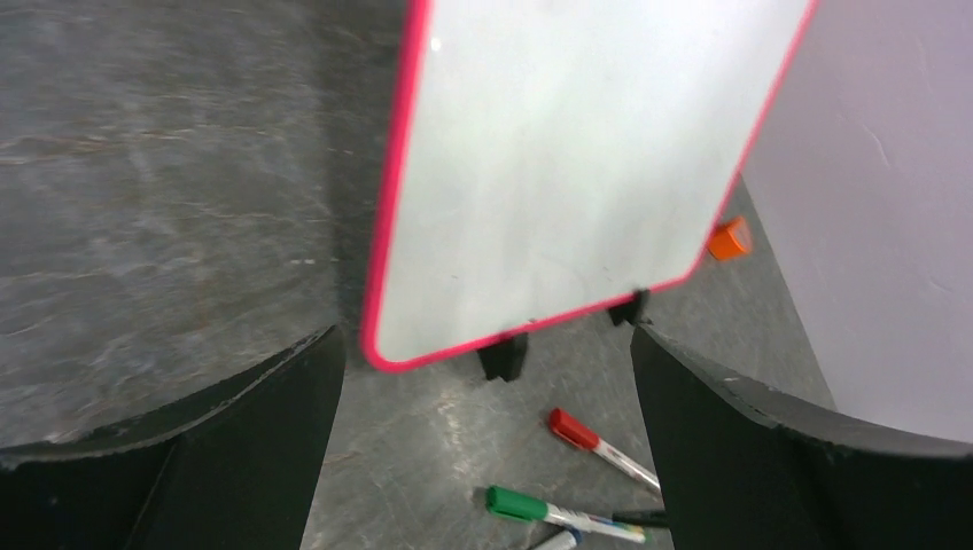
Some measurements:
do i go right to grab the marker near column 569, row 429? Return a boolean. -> true
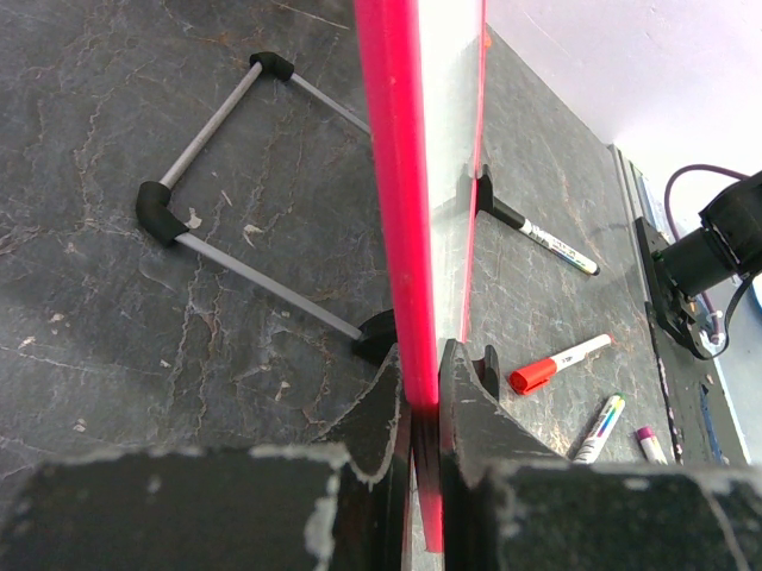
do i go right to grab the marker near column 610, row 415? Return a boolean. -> true
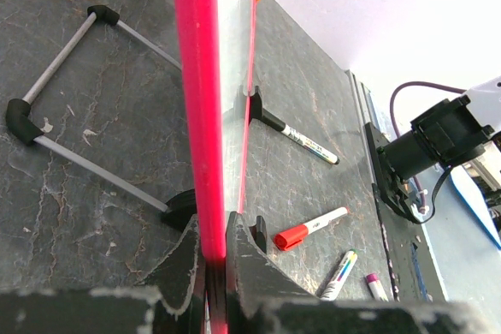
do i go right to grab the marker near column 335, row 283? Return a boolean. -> true
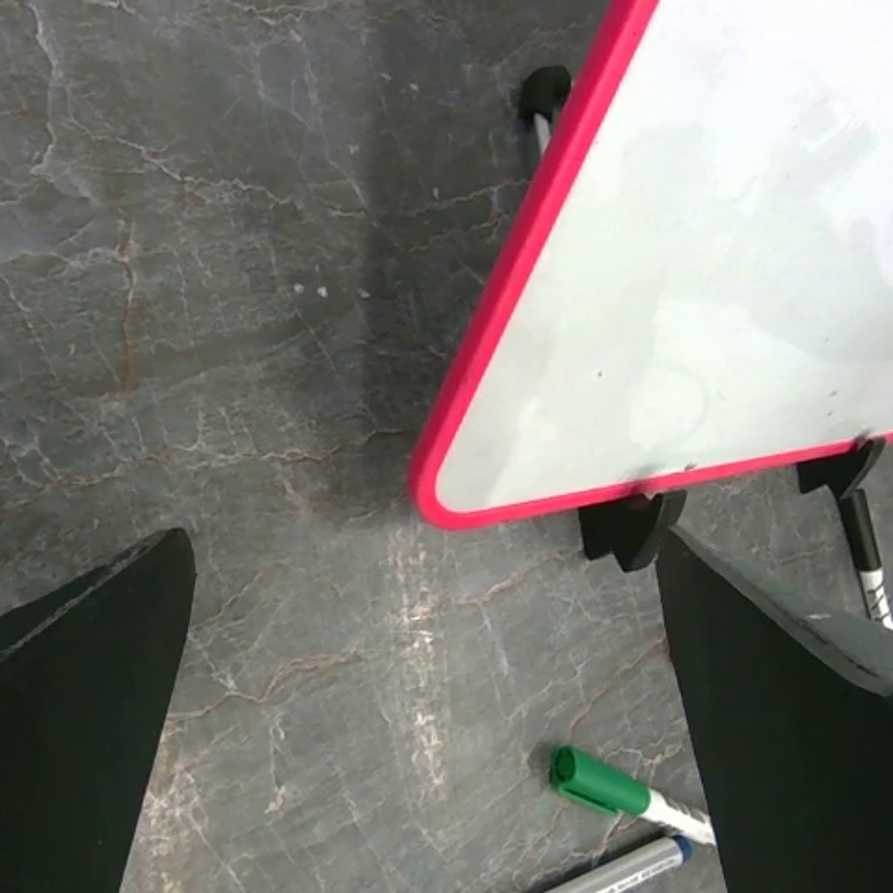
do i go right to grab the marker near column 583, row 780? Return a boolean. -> true
